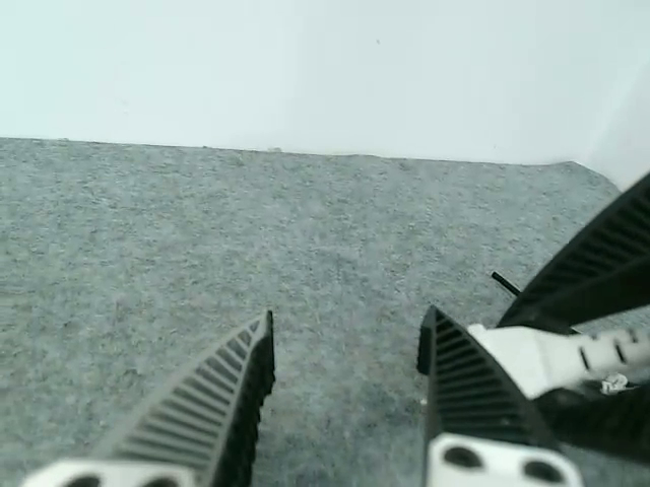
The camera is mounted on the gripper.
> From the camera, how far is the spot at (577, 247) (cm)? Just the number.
11.4
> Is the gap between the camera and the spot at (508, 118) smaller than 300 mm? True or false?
False
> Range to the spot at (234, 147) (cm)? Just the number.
47.6
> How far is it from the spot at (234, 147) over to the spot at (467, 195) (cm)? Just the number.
26.2
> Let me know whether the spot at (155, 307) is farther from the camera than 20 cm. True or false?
True
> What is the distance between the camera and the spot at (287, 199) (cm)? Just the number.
41.9
